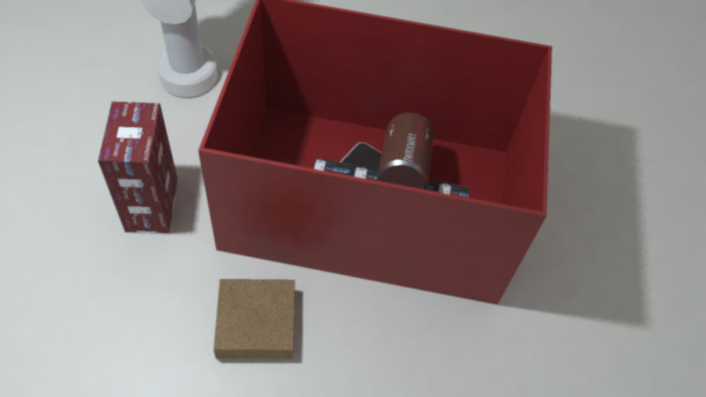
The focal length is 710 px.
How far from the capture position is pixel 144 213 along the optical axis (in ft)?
3.023

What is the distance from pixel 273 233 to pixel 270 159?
0.598ft

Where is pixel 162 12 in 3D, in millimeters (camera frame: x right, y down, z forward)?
(-257, -251, 965)

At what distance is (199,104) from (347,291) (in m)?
0.383

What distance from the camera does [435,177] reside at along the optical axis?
3.423 feet

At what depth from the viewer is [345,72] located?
1000 millimetres

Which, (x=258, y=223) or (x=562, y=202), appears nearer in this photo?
(x=258, y=223)

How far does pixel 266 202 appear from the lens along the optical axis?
83.3cm

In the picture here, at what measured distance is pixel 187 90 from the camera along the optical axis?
108.2 cm

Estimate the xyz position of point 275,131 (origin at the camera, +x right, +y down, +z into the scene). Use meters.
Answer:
(-0.116, -0.101, 1.070)

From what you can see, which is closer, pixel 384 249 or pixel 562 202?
pixel 384 249

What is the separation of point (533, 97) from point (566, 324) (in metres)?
0.301

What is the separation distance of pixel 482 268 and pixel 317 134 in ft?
1.131

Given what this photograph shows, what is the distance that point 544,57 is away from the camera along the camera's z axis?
0.913m

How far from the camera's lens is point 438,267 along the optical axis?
0.886m

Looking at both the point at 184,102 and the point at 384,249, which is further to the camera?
the point at 184,102

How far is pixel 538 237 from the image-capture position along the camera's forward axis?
3.287 ft
